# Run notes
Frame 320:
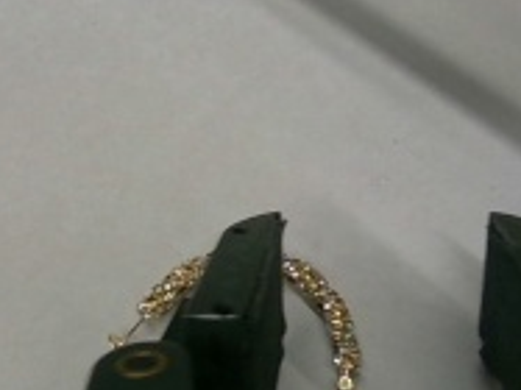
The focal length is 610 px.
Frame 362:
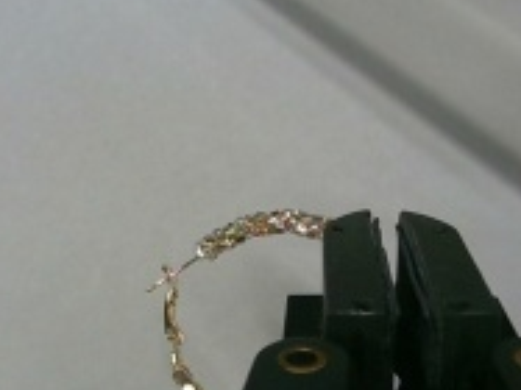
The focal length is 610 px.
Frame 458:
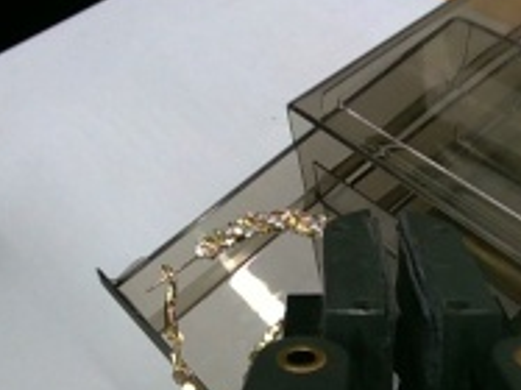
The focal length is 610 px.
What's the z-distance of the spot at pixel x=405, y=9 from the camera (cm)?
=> 37.7 cm.
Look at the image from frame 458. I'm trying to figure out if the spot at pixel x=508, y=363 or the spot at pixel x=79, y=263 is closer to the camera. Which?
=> The spot at pixel x=508, y=363.
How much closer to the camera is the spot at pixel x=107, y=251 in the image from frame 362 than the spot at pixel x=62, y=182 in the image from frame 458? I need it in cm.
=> 16.2 cm.
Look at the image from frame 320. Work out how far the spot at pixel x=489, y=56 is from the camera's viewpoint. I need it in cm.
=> 13.4 cm.
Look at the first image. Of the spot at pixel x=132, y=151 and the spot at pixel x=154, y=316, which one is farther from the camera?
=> The spot at pixel x=132, y=151.
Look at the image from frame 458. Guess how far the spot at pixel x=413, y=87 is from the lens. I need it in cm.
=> 19.0 cm.
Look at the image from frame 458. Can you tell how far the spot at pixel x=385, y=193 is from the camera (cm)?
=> 15.8 cm.
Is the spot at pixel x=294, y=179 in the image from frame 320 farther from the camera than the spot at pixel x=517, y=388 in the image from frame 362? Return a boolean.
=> True
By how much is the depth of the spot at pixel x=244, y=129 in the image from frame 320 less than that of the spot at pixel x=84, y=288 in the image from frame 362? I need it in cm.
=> 2.3 cm.
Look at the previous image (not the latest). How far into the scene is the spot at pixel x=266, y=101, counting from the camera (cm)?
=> 18.3 cm.
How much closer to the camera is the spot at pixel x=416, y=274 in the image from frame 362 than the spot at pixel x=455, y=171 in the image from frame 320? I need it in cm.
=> 3.8 cm.
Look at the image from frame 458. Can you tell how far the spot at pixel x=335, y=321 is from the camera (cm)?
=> 7.5 cm.
